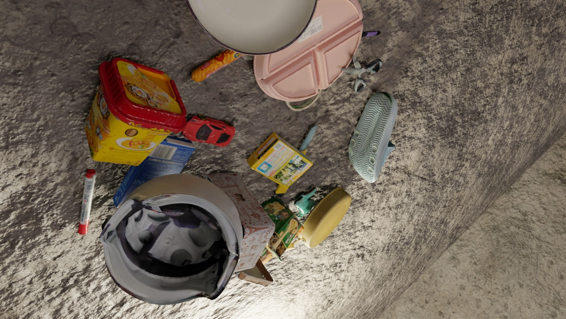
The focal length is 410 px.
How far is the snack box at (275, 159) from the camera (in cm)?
89.9
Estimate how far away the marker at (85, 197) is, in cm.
69.7
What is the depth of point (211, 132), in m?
0.720
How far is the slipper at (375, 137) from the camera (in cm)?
101.0
